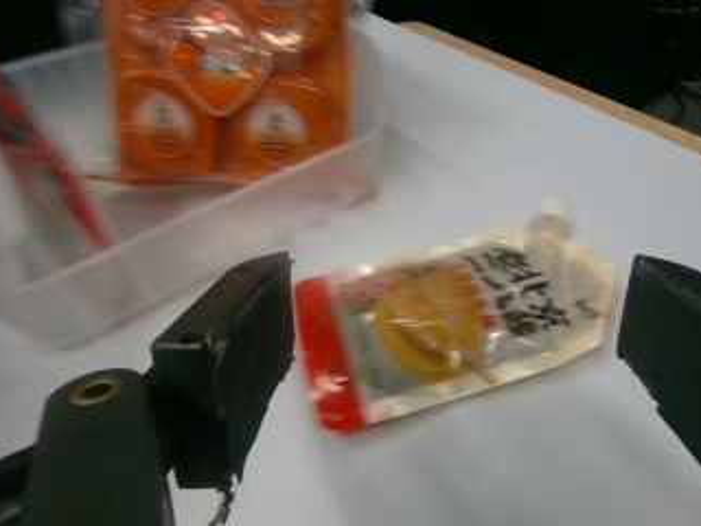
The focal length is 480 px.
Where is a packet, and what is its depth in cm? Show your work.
Location: (434, 325)
Opposite edges: (306, 362), (614, 269)
Span in pixels = sqrt((614 - 306)^2 + (362 - 269)^2) = 322 px
True span: about 15.8 cm
Distance = focal length * true span / span in pixels = 480 * 15.8 / 322 = 23.6 cm
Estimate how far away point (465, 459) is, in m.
0.195
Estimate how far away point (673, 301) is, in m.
0.082
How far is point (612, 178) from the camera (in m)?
0.323
